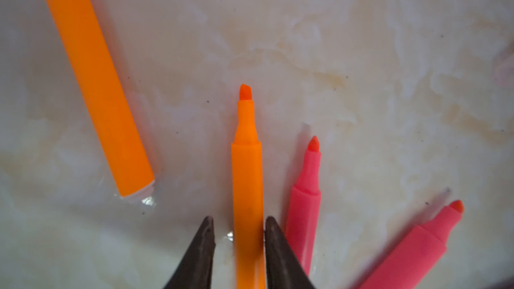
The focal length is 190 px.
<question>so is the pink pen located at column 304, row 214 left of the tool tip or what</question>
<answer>no</answer>
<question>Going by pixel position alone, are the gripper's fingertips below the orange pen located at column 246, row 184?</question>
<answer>yes</answer>
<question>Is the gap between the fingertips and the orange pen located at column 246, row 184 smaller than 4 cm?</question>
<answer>yes</answer>
